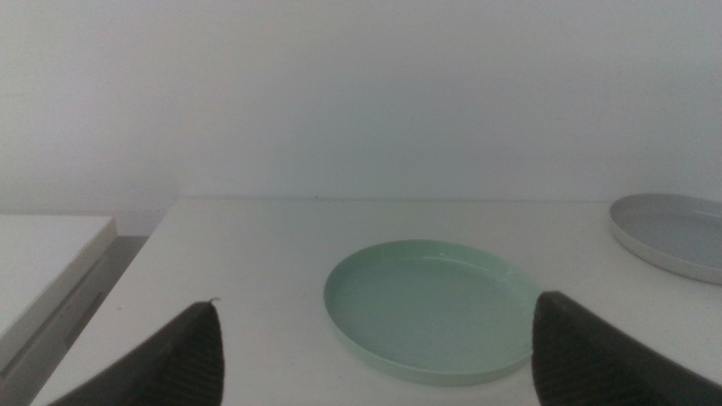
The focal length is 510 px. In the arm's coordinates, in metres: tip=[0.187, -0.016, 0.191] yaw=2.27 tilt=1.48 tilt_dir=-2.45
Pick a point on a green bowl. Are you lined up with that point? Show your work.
Green bowl: at (434, 307)
Going straight down, the gripper lands: below the picture
Error right in the picture ≈ 0.071 m
Error up in the picture ≈ 0.262 m
Picture right, in the arm's axes = (cos(yaw), sin(yaw)) = (cos(2.27), sin(2.27)) = (-0.644, 0.765)
Picture up, in the arm's axes = (-sin(yaw), cos(yaw)) = (-0.765, -0.644)
Move = error right × picture right + error up × picture up = 0.071 × (-0.644, 0.765) + 0.262 × (-0.765, -0.644) = (-0.246, -0.114) m
Goal = tip + move = (0.187, -0.016) + (-0.246, -0.114) = (-0.059, -0.130) m
Length of the move = √((-0.246)² + (-0.114)²) = 0.271 m
Lined up (within 0.02 m)? 0.271 ≥ 0.02, so no
